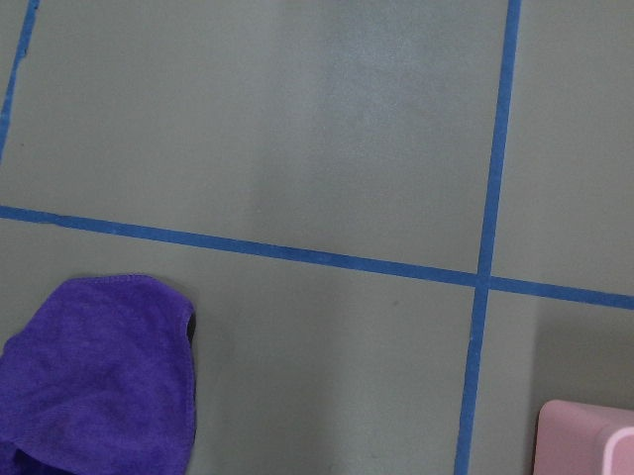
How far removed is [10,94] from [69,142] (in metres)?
0.070

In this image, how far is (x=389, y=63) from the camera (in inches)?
14.48

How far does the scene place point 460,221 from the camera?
1.151 feet

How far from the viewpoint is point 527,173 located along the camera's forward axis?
352 millimetres

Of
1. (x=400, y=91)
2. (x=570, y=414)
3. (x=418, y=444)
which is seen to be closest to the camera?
(x=570, y=414)

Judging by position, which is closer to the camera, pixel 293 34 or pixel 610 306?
pixel 610 306

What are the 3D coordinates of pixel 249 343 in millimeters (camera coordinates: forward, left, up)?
(350, 53, -83)

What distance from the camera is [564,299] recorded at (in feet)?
1.116

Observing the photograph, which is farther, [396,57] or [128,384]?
[396,57]

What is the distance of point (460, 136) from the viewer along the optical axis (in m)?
0.358

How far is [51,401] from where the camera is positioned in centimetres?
29.9

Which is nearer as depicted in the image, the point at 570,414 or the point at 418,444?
the point at 570,414

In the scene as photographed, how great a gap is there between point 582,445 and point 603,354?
104mm

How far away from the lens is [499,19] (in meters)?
0.367

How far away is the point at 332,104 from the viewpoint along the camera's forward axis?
367 millimetres

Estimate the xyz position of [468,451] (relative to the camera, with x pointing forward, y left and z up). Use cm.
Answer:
(33.2, -10.9, -15.7)

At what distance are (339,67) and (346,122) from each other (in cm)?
4.6

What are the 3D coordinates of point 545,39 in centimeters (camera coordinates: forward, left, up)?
(36.3, -18.0, 15.7)

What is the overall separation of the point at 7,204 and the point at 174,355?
0.188m

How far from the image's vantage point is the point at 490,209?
1.150 ft

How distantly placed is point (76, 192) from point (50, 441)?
18.7 centimetres

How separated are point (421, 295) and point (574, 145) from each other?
0.165m

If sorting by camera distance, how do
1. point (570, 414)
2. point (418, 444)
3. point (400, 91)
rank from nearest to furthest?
point (570, 414), point (418, 444), point (400, 91)
